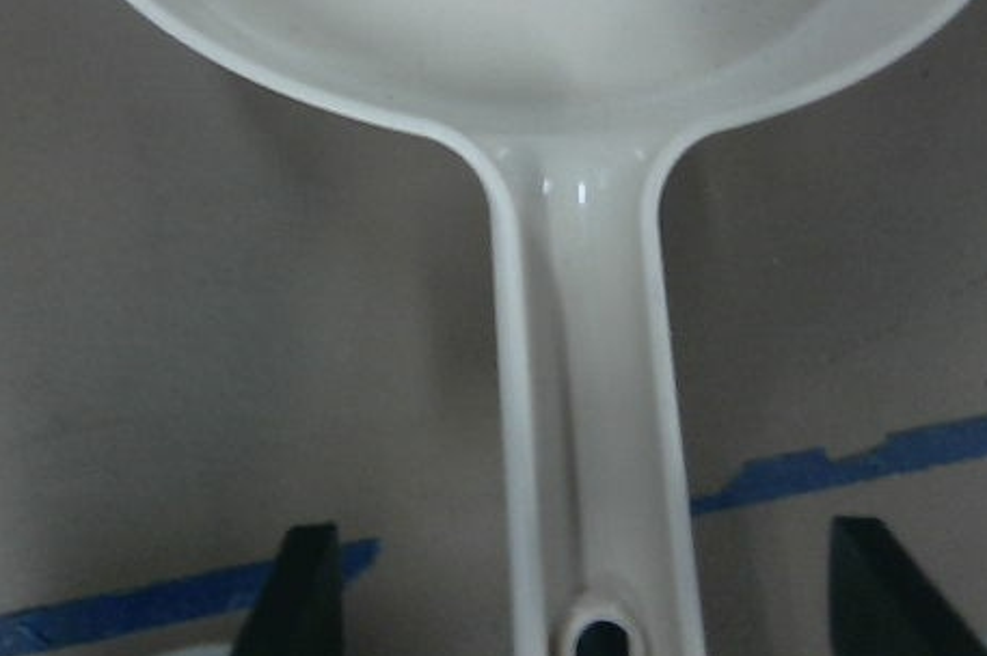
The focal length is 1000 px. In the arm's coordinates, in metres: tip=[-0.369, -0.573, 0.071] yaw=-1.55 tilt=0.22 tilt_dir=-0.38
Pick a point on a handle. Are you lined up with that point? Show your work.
Handle: pixel (599, 536)
Where the gripper would land: (576, 559)
Error right in the picture ~ 0.004 m
Error up in the picture ~ 0.003 m
Picture right, in the arm's axes = (cos(yaw), sin(yaw)) = (cos(-1.55), sin(-1.55)) = (0.021, -1.000)
Picture up, in the arm's axes = (-sin(yaw), cos(yaw)) = (1.000, 0.021)
Move = error right * picture right + error up * picture up = 0.004 * (0.021, -1.000) + 0.003 * (1.000, 0.021) = (0.003, -0.004) m
Goal = tip + move = (-0.369, -0.573) + (0.003, -0.004) = (-0.366, -0.577) m
Length of the move = sqrt(0.003**2 + (-0.004)**2) = 0.005 m
Lined up (within 0.02 m)? 0.005 < 0.02, so yes
